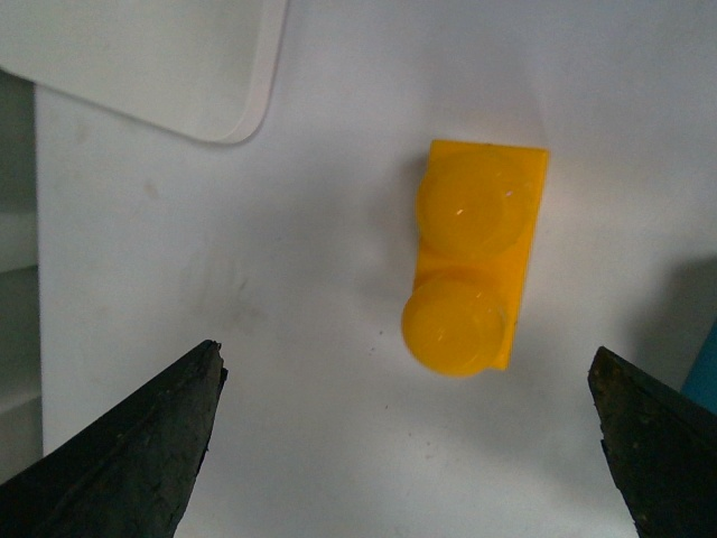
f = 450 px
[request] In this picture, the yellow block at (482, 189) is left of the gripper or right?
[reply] Right.
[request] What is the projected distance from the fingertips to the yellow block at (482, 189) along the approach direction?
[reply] 3.0 cm.
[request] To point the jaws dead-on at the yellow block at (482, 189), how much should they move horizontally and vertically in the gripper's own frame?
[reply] 2.1 cm to the right, then 2.9 cm up.
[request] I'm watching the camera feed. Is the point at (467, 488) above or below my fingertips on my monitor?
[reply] Below.
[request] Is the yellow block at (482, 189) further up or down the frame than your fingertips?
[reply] Up.
